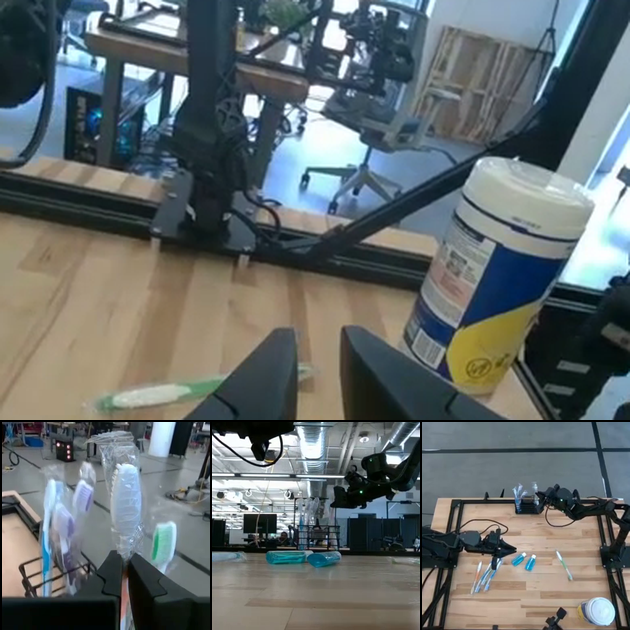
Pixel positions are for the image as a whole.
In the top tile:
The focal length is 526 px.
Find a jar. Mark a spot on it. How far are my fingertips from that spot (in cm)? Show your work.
Where the fingertips would meet: at (323, 337), depth ≈ 11.0 cm
Jar: at (493, 273), depth ≈ 45.1 cm
Ahead = object depth - fingertip depth = 45.1 - 11.0 = 34.1 cm
Right of the fingertips ≈ 17.9 cm
Down from the fingertips ≈ 0.5 cm
Total distance = √(ahead² + right² + down²) = √(34.1² + 17.9² + 0.5²) = 38.5 cm
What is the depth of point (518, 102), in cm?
478.1
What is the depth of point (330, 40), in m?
2.240
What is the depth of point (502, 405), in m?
0.514
